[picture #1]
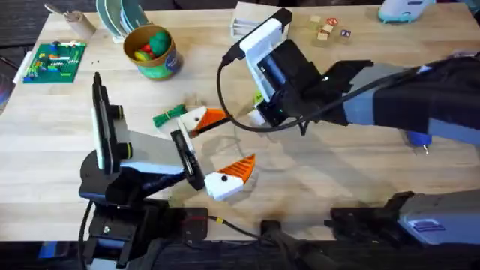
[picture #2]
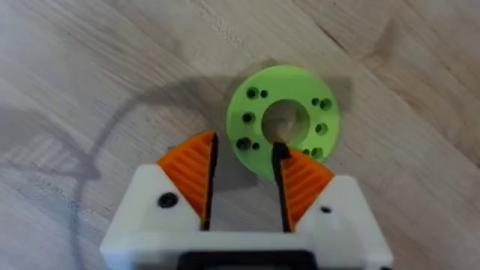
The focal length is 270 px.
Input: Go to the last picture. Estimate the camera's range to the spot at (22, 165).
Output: 8.0 in
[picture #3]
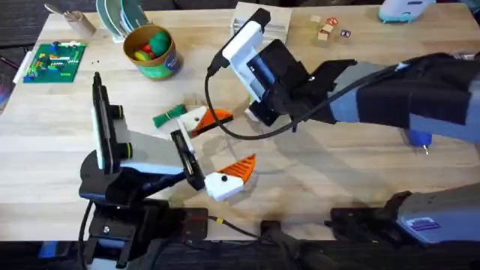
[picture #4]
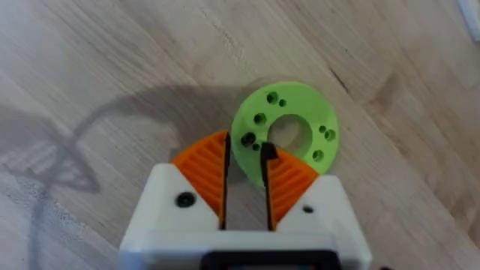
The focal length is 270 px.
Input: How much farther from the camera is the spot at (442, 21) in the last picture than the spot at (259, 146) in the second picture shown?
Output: 2.1 in
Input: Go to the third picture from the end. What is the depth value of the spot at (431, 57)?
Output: 9.4 in
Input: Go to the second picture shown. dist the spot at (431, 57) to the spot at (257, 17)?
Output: 6.1 in
